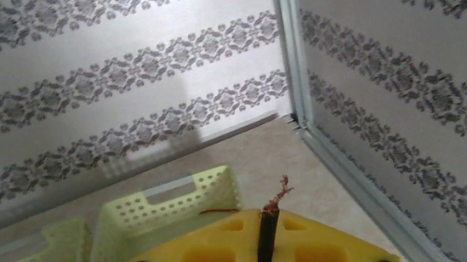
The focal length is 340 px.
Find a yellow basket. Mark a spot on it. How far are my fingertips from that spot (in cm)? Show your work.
Where the fingertips would meet: pixel (261, 226), depth ~ 9.3 cm
Yellow basket: pixel (133, 225), depth ~ 53.7 cm
Ahead = object depth - fingertip depth = 53.7 - 9.3 = 44.4 cm
Right of the fingertips ~ -20.4 cm
Down from the fingertips ~ 16.8 cm
Distance = sqrt(ahead**2 + right**2 + down**2) = sqrt(44.4**2 + (-20.4)**2 + 16.8**2) = 51.7 cm
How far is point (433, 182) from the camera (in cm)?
45.0
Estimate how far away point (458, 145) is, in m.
0.385
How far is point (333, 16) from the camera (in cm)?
53.5
